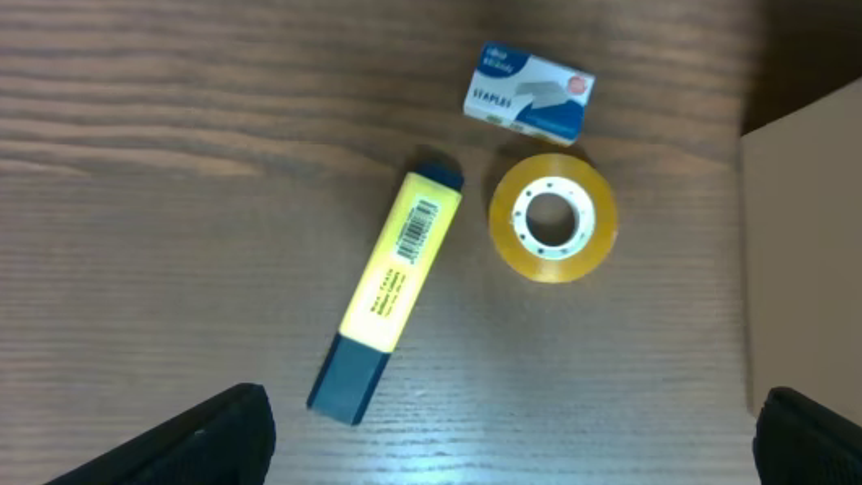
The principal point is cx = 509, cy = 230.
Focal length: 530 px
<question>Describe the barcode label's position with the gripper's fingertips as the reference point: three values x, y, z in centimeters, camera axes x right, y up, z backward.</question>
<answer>[-3.5, 4.2, -13.1]</answer>
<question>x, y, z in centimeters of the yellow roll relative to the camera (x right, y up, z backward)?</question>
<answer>[2.1, 2.3, -22.7]</answer>
